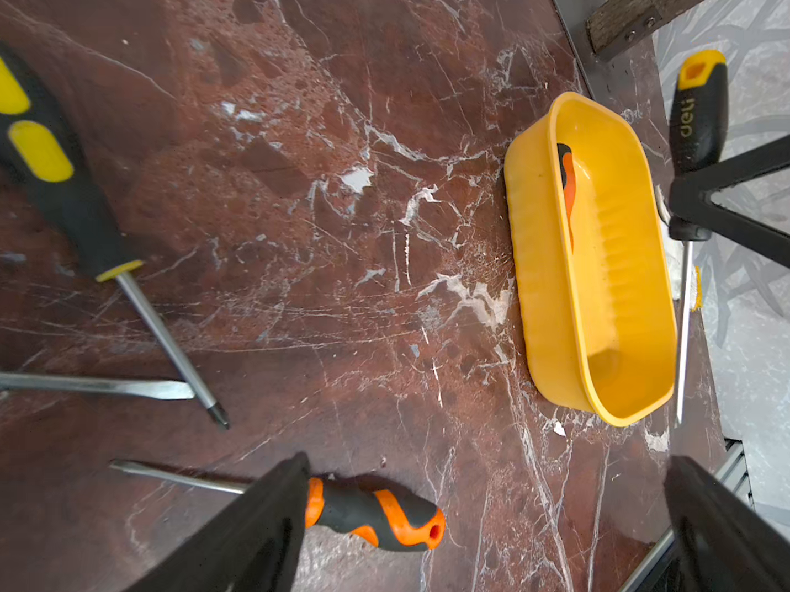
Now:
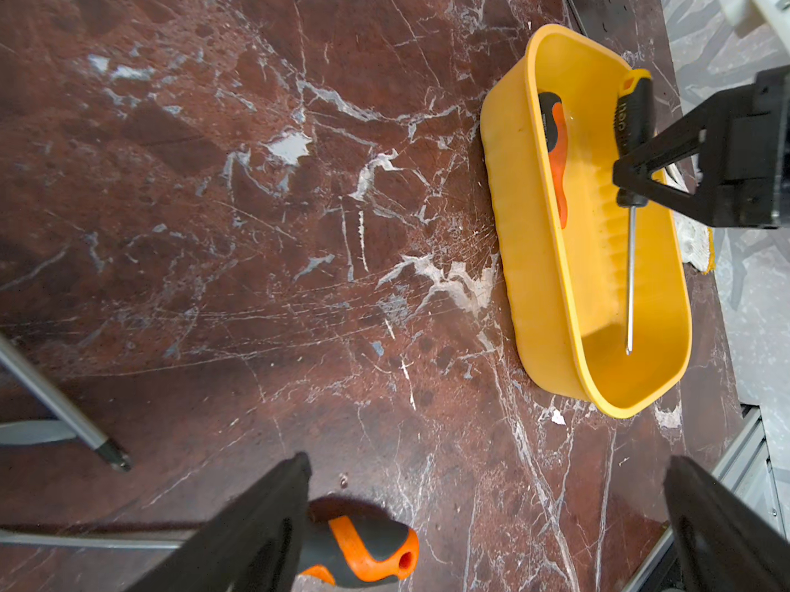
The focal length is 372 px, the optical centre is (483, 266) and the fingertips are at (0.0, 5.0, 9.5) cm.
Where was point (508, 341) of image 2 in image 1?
[520, 355]
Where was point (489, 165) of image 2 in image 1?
[511, 202]
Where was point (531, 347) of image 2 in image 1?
[540, 360]
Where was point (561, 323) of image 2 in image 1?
[569, 338]
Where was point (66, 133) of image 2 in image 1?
[203, 160]
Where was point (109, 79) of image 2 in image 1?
[234, 120]
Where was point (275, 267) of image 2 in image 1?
[341, 275]
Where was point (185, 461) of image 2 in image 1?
[267, 428]
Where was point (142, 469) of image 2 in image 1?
[237, 430]
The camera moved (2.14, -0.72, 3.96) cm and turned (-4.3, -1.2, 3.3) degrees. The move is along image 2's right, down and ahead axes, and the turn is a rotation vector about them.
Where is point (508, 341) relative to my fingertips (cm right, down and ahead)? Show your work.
Same point in image 1: (520, 355)
Lens distortion: small
Without the rotation = (520, 355) rotated by (4.3, 1.2, -3.3) degrees = (531, 324)
Shift in x = 531 - 508 = 23 px
Pixels from centre = 531 - 483 = 48 px
Depth = (focal length · move right - pixels from centre · move ahead) / shift = (372 · 2.14 - 48 · 3.96) / 23 = (796.08 - 190.08) / 23 = 606 / 23 = 26.3 cm
Right of the camera ≈ 1.8 cm
Down from the camera ≈ 4.9 cm
From the fingertips = (right, down, depth) - fingertips = (1.8, 4.9, 26.3) - (0.0, 5.0, 9.5) = (1.8, -0.1, 16.8) cm
Between the fingers? no
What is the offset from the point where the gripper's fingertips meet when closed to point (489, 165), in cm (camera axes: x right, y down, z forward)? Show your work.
Same point in image 1: (511, 202)
Lens distortion: small
Without the rotation = (511, 202) rotated by (4.3, 1.2, -3.3) degrees = (515, 171)
Shift in x = 515 - 489 = 26 px
Pixels from centre = 515 - 483 = 32 px
Depth = (focal length · move right - pixels from centre · move ahead) / shift = (372 · 2.14 - 32 · 3.96) / 26 = (796.08 - 126.72) / 26 = 669.36 / 26 = 25.7 cm
Right of the camera ≈ 0.4 cm
Down from the camera ≈ -6.5 cm
From the fingertips = (right, down, depth) - fingertips = (0.4, -6.5, 25.7) - (0.0, 5.0, 9.5) = (0.4, -11.5, 16.2) cm
Between the fingers? no
